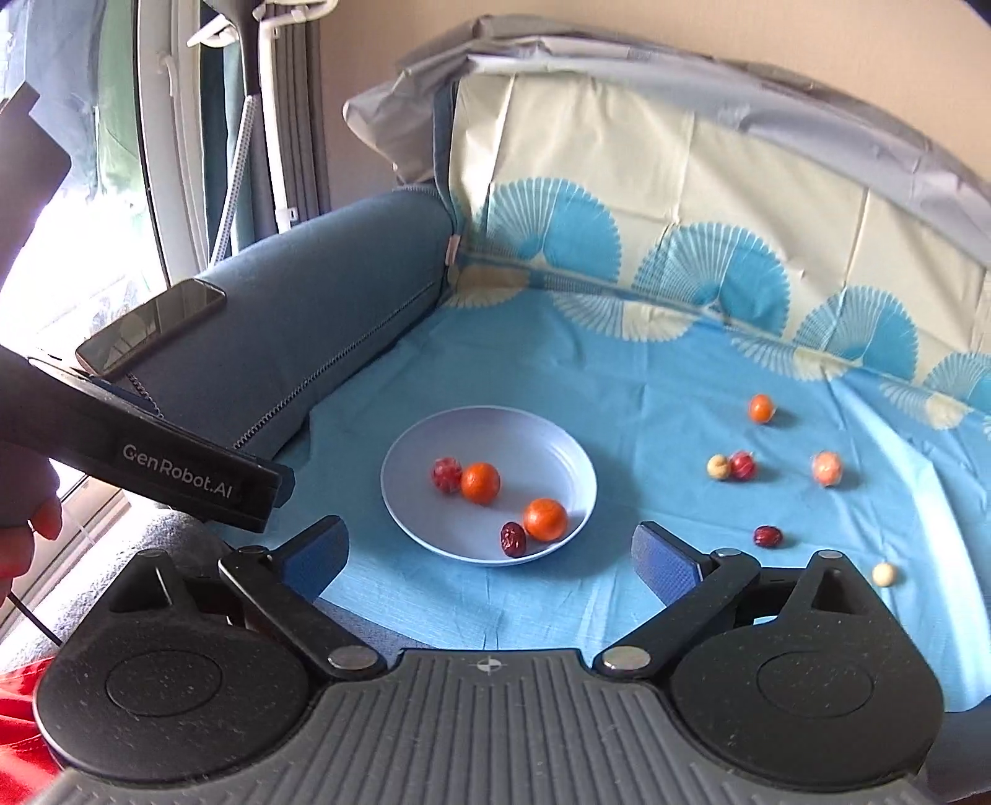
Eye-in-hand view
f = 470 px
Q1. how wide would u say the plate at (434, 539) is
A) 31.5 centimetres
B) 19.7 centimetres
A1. B) 19.7 centimetres

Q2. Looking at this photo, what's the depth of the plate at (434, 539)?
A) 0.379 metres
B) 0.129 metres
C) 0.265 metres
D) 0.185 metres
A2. A) 0.379 metres

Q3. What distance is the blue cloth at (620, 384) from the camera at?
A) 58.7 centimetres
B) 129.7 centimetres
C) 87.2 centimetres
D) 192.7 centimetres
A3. A) 58.7 centimetres

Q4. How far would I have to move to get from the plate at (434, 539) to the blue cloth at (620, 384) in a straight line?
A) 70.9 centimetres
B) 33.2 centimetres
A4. B) 33.2 centimetres

